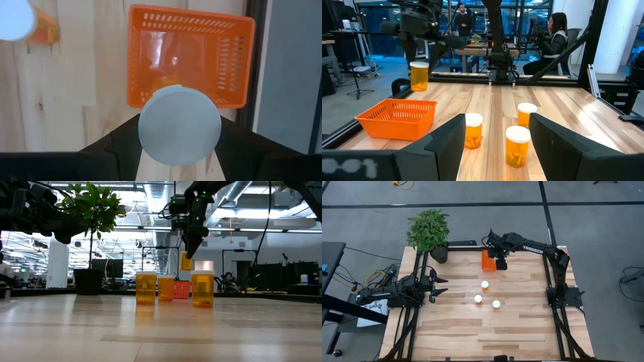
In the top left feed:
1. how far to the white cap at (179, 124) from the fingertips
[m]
About 0.010 metres
